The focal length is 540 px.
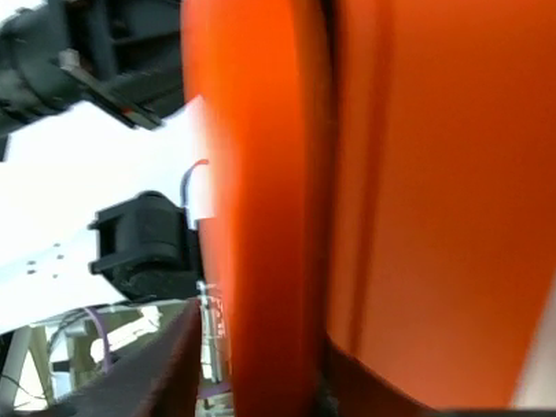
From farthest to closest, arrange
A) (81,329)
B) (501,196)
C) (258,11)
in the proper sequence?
(81,329) > (501,196) > (258,11)

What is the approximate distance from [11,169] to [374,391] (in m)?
0.751

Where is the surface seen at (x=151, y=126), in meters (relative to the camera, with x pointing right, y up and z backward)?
(-0.075, 0.048, -0.319)

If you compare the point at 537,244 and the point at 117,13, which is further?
the point at 117,13

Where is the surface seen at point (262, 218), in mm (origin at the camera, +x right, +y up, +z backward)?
(-2, -2, -80)

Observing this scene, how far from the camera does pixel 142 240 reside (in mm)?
455

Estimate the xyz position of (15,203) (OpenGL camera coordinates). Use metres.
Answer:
(-0.377, 0.007, -0.755)

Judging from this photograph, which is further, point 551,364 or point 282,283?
point 551,364

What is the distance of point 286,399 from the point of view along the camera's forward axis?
0.307 ft

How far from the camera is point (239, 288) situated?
0.276ft

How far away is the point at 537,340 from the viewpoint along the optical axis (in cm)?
14.1

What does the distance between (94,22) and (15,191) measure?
0.538 m

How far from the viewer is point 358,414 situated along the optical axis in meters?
0.073

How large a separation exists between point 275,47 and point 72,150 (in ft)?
2.366

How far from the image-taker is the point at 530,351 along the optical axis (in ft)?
0.475

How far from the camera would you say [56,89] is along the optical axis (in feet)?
0.997

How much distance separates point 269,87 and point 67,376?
893mm

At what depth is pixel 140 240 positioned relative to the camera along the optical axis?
45.5 centimetres

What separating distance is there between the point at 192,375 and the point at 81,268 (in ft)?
1.208

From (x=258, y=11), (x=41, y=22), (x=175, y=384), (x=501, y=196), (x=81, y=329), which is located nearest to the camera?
(x=258, y=11)

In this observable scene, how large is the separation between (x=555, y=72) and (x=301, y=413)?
0.263ft

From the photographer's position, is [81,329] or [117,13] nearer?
[117,13]

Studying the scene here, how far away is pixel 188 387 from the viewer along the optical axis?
0.119 metres
